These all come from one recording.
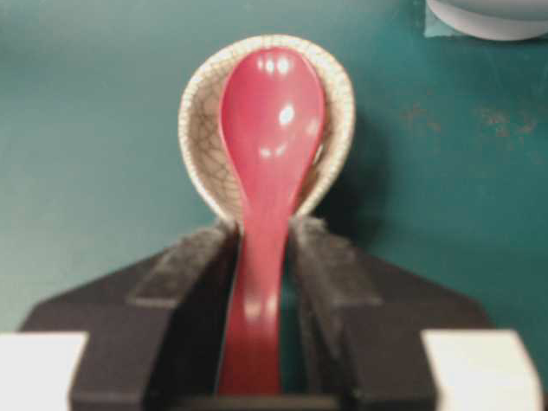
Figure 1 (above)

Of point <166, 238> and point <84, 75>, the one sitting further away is point <84, 75>.
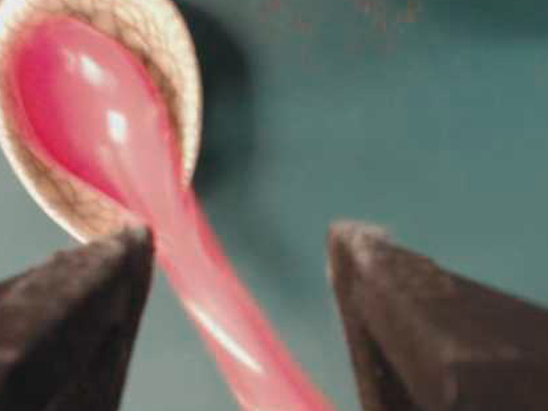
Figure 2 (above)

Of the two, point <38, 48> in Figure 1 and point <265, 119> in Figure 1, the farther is point <38, 48> in Figure 1.
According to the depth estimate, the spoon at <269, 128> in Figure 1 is 0.193 metres from the camera.
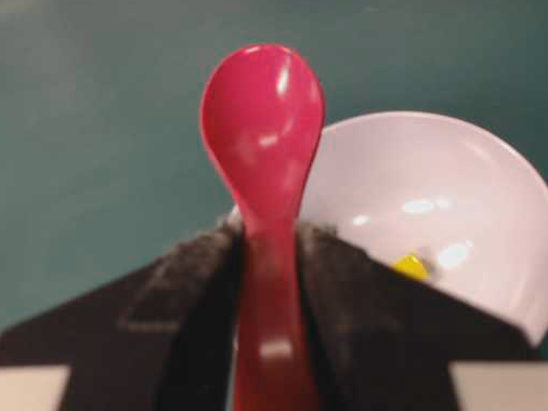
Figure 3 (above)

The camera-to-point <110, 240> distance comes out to 0.416 metres.
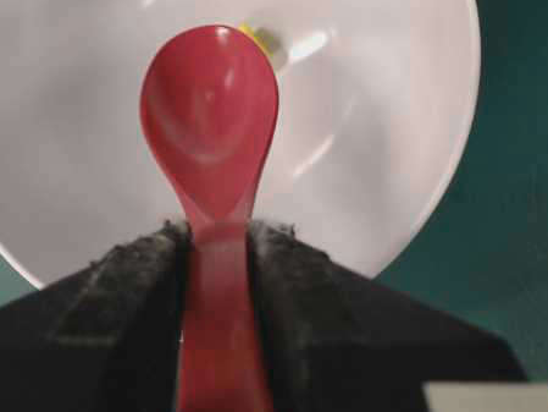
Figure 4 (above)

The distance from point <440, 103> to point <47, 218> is 0.111 metres.
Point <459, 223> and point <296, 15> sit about 0.081 metres from each other.
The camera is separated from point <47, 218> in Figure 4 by 0.219 metres.
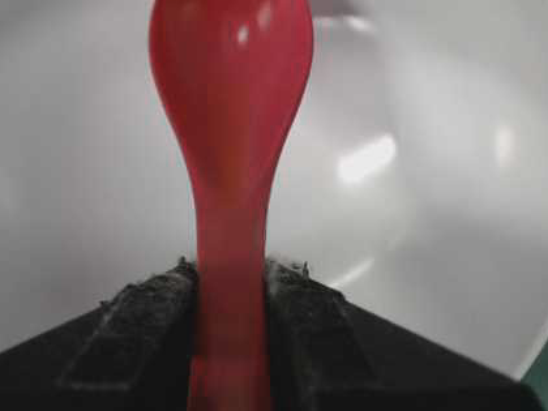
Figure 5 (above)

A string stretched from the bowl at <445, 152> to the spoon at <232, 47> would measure 0.062 metres.
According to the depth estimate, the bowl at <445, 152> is 0.205 metres from the camera.
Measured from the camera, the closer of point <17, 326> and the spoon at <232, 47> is the spoon at <232, 47>.
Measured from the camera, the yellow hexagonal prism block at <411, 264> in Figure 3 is 0.328 metres away.
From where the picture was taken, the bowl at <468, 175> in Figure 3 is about 0.332 metres away.
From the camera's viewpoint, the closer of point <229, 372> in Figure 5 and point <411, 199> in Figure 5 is point <229, 372> in Figure 5.
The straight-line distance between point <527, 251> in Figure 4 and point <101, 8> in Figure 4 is 0.151 metres.
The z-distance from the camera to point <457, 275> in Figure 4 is 0.248 metres.
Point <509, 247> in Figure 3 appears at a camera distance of 0.314 metres.
